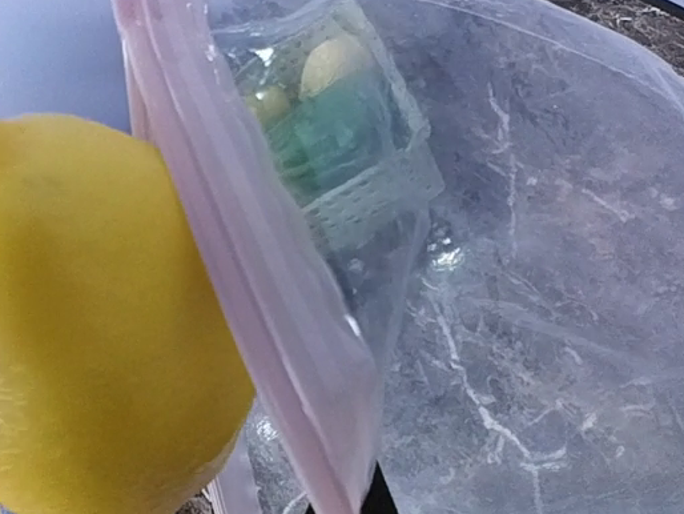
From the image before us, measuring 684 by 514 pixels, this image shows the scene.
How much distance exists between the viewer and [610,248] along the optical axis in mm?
284

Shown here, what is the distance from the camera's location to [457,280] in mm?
338

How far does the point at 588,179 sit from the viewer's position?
30.7 cm

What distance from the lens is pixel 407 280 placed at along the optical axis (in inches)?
14.02

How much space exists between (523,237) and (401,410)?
15.8 cm

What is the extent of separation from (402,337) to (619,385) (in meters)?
0.164

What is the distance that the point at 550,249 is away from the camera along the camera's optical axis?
1.010 ft

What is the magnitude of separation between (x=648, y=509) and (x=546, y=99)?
1.045 ft

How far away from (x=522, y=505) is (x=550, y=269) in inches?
6.56

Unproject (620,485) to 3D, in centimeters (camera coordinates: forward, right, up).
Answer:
(23.1, 17.8, -14.9)

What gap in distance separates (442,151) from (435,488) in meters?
0.257

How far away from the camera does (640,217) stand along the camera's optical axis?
0.909 feet

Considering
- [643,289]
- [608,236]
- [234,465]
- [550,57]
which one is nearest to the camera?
[643,289]

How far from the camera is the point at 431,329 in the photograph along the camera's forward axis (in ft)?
1.103

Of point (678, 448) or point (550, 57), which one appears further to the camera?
point (550, 57)

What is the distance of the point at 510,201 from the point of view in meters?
0.335

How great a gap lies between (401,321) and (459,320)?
4.6cm

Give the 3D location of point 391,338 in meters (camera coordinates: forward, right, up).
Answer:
(0.346, 0.038, -0.063)

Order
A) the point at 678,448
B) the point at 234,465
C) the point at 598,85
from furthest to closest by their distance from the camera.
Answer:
the point at 234,465 → the point at 598,85 → the point at 678,448

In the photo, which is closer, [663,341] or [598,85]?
[663,341]

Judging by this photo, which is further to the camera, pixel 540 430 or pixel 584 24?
pixel 584 24

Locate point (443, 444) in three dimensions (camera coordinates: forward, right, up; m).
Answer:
(0.302, 0.072, -0.134)

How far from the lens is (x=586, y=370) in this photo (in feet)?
0.883
